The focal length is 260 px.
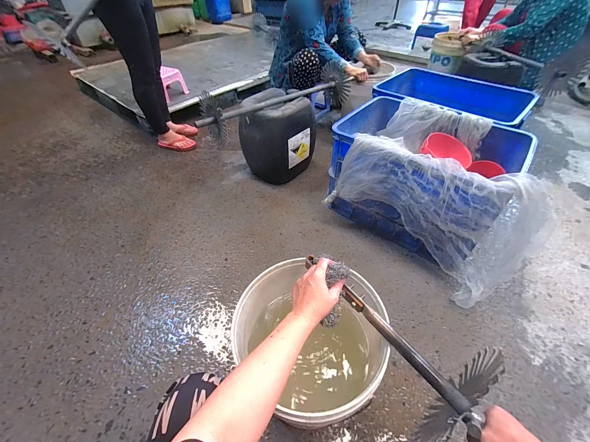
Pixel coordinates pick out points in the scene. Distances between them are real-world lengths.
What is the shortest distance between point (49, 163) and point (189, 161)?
0.897 m

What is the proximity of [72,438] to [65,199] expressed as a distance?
1.180m

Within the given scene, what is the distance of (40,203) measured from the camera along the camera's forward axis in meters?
1.368

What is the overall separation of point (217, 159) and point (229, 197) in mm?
413

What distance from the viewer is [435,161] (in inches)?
31.88

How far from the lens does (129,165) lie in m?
1.646

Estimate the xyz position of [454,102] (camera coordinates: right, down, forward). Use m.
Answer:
(0.907, -0.677, 1.498)

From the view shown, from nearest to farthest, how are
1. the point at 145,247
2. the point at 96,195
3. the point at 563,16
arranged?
1. the point at 145,247
2. the point at 96,195
3. the point at 563,16

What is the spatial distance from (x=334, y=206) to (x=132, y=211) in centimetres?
99.9

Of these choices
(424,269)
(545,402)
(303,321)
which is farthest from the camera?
(424,269)

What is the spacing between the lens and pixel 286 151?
126.4cm

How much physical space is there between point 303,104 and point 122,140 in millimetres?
1426

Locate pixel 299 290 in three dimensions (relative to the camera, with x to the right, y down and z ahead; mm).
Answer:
(8, 126, 484)

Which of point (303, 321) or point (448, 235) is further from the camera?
point (448, 235)

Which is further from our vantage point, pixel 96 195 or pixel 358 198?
pixel 96 195

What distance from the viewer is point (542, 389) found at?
73.6cm

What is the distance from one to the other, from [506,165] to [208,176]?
138.4 centimetres

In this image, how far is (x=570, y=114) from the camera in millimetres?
1925

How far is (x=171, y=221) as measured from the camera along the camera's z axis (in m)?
1.230

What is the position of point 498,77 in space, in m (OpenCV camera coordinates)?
(1.247, -0.882, 1.617)

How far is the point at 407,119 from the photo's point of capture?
1.106 meters

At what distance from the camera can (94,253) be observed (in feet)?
3.698
